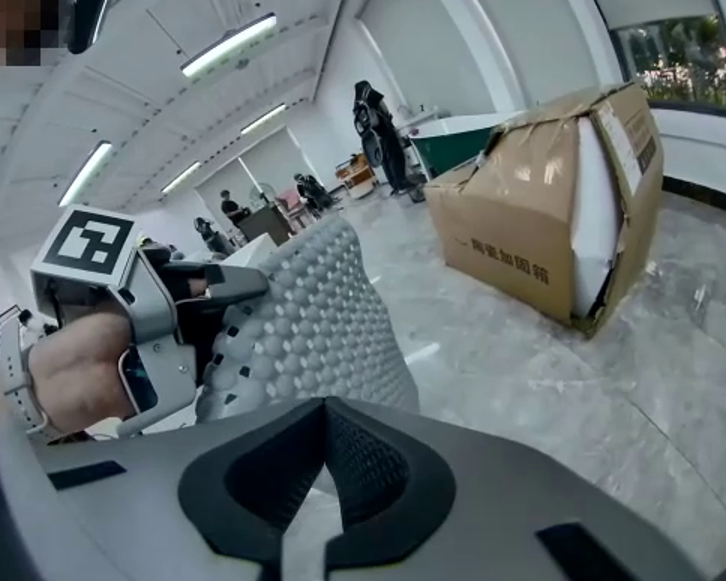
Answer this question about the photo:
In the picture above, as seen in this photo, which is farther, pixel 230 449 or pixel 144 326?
pixel 144 326

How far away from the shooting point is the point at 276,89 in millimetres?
3596

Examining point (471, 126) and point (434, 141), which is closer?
point (471, 126)

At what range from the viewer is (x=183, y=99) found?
6.412 feet

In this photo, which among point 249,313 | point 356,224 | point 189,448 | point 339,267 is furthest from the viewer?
point 356,224

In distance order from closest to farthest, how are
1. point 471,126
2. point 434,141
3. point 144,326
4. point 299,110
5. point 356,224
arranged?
point 144,326, point 471,126, point 434,141, point 356,224, point 299,110

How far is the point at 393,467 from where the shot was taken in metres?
0.067

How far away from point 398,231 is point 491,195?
52.41 inches

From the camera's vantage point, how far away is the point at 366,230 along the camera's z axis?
2.361m

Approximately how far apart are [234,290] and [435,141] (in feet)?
7.122

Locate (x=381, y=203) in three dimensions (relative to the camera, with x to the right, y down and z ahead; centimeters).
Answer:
(26.6, -115.7, 293.9)

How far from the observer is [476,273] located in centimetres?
101.7

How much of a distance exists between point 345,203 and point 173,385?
4352 millimetres

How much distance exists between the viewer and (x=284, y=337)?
228mm

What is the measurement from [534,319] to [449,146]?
5.198 ft

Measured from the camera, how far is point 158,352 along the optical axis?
0.355 feet

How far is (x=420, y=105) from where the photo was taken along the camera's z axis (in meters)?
2.485

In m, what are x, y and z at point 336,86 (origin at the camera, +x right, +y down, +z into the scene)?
(-0.402, -4.156, 3.680)

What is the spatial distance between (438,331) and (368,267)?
855mm

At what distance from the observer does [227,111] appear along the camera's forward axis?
329.2 centimetres

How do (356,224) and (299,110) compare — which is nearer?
(356,224)

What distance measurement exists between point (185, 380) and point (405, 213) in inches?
91.43

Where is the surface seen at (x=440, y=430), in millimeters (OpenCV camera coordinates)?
(30, 52, 78)
